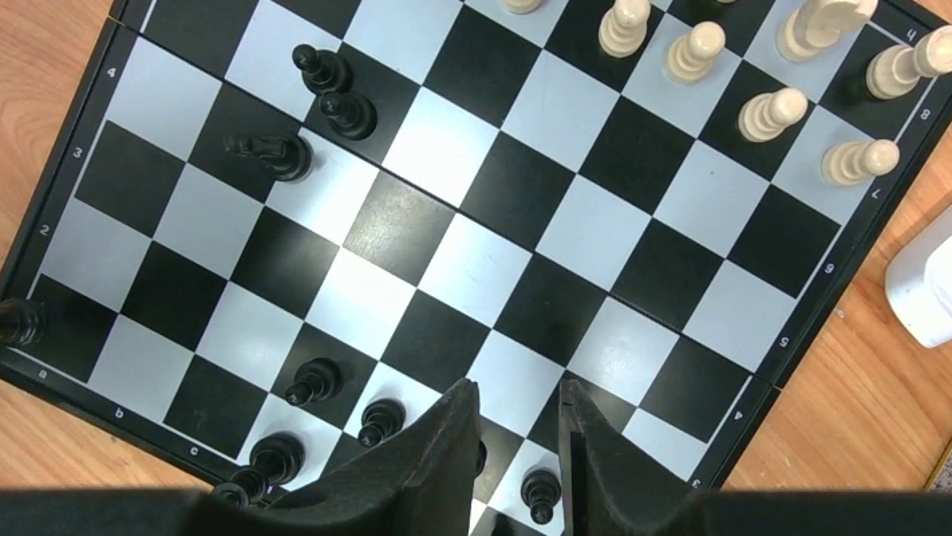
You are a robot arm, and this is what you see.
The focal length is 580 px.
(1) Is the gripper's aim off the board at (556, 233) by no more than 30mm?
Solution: Yes
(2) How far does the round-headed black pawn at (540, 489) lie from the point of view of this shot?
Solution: 217mm
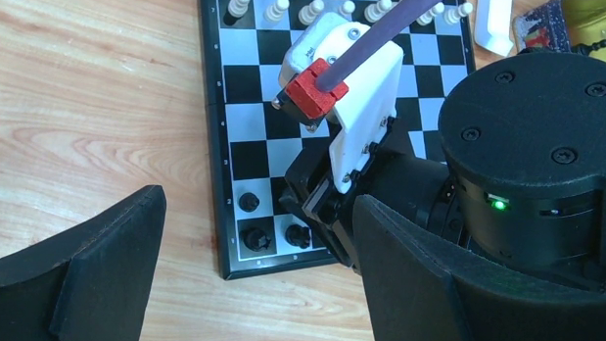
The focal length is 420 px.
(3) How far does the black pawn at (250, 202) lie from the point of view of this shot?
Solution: 342mm
